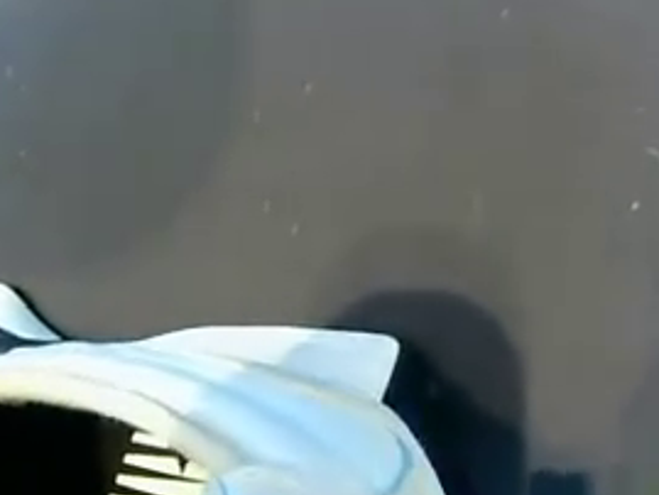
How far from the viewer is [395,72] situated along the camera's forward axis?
170mm

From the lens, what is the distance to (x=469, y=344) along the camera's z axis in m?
0.150

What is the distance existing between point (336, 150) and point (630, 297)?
0.351ft

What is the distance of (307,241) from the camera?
0.165m

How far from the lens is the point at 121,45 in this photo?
194mm

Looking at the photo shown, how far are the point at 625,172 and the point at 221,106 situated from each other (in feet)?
0.464

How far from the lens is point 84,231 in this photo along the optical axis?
0.593 ft

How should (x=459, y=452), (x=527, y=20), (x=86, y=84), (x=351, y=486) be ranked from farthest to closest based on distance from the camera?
(x=86, y=84), (x=527, y=20), (x=459, y=452), (x=351, y=486)

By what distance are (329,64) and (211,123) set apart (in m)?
0.046

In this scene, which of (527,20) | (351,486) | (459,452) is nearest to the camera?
(351,486)

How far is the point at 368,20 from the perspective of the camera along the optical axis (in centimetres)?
17.6

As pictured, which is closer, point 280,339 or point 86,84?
point 280,339

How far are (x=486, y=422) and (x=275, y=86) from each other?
0.133m

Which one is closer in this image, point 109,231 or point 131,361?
point 131,361

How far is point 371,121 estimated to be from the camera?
0.168 meters

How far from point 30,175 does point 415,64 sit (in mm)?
159

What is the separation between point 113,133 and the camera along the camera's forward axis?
186 millimetres

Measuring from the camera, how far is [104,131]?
187 mm

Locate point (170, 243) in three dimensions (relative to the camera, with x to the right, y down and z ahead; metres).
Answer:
(-0.055, -0.002, 0.173)

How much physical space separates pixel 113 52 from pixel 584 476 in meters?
0.239

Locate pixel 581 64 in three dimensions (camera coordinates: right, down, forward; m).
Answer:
(0.085, -0.068, 0.161)

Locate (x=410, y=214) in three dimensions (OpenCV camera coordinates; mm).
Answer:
(25, -10, 160)

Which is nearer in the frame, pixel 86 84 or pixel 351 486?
pixel 351 486
